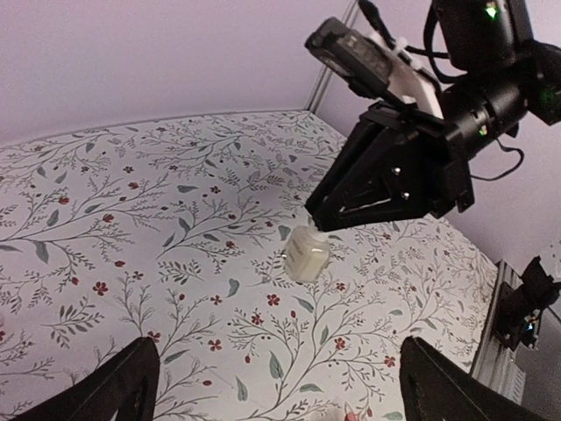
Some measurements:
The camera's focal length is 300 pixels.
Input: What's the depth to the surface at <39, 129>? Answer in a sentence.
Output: Relative to the camera, the surface at <39, 129> sits at a depth of 405 millimetres.
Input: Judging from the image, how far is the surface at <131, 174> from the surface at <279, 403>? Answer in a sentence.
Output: The distance from the surface at <131, 174> to the surface at <279, 403> is 369 millimetres.
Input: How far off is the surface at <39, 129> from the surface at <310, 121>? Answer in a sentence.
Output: The surface at <310, 121> and the surface at <39, 129> are 670 millimetres apart.
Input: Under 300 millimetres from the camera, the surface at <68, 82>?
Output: no
